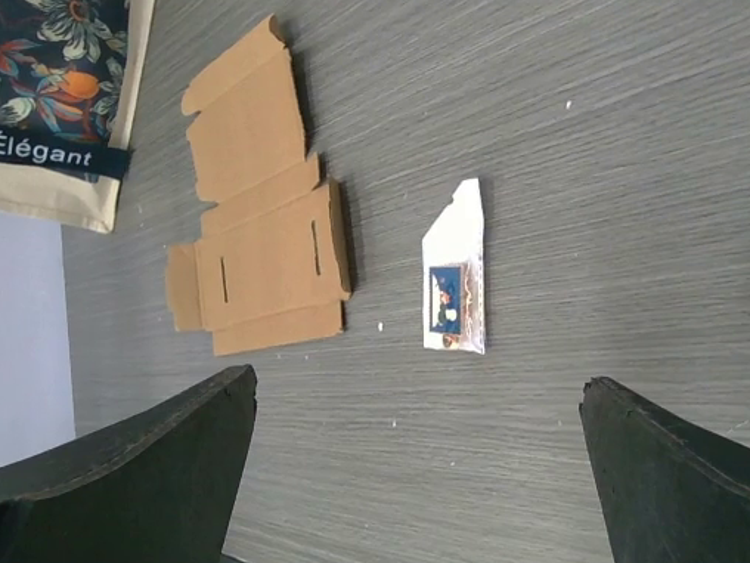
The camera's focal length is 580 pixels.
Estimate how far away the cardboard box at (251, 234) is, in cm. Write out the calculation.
Actual size ≈ 23.5 cm
Edge pixels: (228, 50), (265, 346)
Size in the image = √((265 - 228)² + (346 - 50)²) = 298 px
Depth = focal length · actual size / size in the image = 580 · 23.5 / 298 = 45.7 cm
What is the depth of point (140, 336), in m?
0.604
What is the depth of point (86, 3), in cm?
50.5
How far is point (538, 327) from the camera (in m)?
0.296
